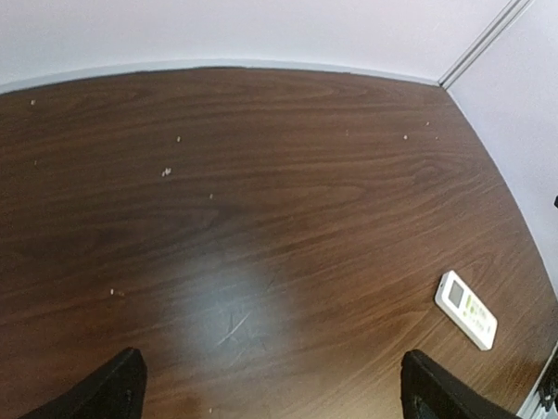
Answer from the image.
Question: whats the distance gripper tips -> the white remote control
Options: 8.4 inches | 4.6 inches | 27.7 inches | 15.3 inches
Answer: 15.3 inches

